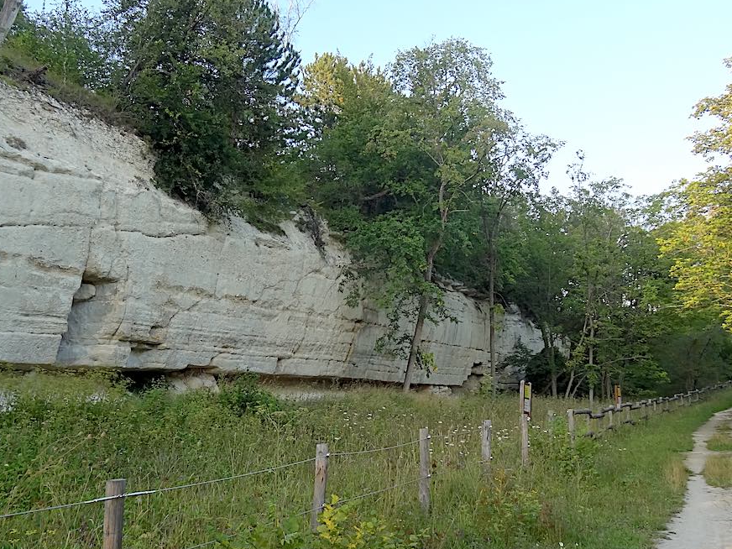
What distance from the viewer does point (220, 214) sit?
589 inches

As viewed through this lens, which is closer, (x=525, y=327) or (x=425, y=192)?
(x=425, y=192)

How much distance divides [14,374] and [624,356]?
1034 inches

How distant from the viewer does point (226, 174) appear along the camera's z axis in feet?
51.0

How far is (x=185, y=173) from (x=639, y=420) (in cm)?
1818

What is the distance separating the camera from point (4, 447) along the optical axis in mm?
7394

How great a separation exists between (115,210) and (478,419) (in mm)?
10112

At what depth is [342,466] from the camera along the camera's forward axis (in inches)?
350

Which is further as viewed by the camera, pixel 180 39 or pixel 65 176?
pixel 180 39

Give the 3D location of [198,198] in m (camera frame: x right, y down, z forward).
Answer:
(-3.65, -1.65, 14.44)

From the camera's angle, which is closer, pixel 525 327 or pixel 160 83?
pixel 160 83

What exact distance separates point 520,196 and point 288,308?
12187mm

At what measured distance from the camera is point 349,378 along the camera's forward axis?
2039cm

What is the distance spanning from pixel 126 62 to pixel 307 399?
931 cm

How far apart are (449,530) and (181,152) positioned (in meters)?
10.1

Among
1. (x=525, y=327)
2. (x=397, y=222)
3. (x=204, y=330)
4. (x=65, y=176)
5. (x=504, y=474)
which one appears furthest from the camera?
(x=525, y=327)

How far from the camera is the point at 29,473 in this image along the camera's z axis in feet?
22.0

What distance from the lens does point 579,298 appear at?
100ft

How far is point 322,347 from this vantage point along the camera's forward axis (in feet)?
61.2

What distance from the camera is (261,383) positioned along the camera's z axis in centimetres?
1672

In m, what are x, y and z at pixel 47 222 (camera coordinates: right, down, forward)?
(-5.42, -0.89, 11.06)

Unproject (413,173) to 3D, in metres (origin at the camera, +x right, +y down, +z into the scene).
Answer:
(1.49, -3.26, 22.29)

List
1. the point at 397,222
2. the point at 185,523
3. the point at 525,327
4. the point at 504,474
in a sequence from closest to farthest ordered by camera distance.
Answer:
the point at 185,523
the point at 504,474
the point at 397,222
the point at 525,327
